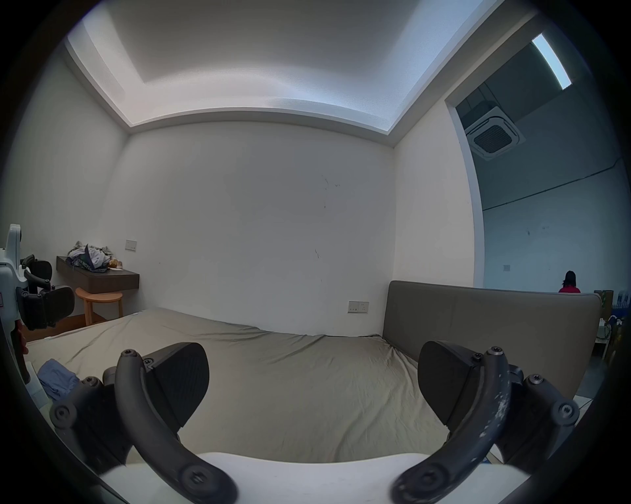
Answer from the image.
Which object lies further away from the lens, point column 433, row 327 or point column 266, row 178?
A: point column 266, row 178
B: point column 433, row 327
A
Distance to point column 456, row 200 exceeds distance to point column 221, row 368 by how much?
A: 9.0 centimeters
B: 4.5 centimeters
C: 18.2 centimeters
C
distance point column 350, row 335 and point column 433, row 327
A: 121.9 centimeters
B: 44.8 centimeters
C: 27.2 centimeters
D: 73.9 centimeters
D
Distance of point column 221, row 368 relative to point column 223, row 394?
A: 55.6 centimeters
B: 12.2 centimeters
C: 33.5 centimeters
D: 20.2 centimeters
D
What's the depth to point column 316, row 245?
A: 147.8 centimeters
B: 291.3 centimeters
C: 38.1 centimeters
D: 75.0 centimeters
A
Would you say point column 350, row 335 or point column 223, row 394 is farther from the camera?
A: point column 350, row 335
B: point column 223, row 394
A
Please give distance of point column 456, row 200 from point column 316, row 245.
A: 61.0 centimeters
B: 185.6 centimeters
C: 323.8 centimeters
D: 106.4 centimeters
D
